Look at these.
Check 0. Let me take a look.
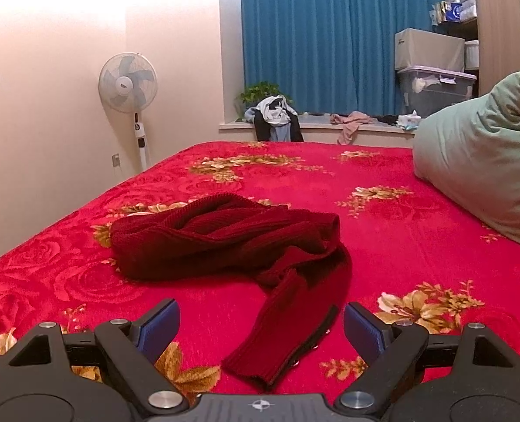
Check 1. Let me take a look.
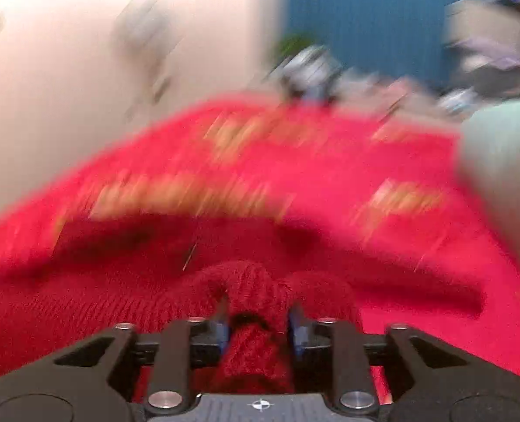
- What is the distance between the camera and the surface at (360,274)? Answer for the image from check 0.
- approximately 1.9 feet
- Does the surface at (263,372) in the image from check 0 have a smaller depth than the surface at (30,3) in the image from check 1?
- yep
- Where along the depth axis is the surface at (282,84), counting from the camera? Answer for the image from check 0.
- approximately 9.3 feet
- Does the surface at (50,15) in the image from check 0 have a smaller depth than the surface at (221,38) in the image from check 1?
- yep
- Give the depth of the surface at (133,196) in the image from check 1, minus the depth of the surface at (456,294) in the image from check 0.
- 0.9 feet
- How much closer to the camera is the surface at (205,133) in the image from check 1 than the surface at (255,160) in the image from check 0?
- 0.9 feet
